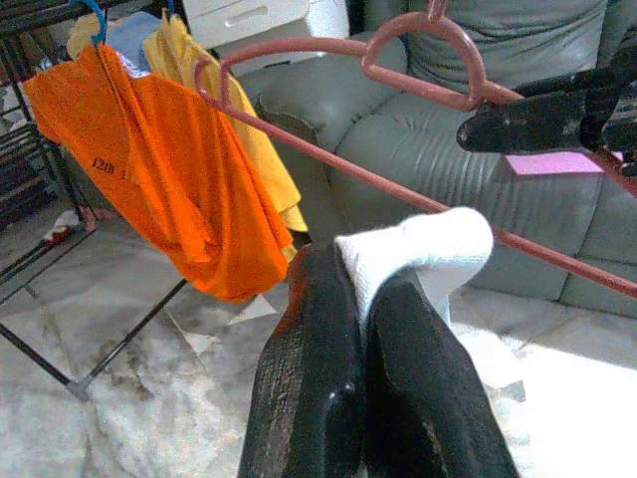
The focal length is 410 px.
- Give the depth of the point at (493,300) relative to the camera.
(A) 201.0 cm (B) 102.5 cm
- (B)
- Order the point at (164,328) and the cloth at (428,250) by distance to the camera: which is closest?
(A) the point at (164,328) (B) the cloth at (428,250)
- (B)
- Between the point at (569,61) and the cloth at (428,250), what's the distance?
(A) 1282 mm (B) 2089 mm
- (A)
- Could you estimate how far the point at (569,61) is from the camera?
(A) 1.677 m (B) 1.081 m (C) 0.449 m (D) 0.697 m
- (B)
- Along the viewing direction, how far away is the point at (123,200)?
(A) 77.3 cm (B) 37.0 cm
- (A)
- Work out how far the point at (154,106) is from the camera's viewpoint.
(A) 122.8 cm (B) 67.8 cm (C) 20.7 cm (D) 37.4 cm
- (B)
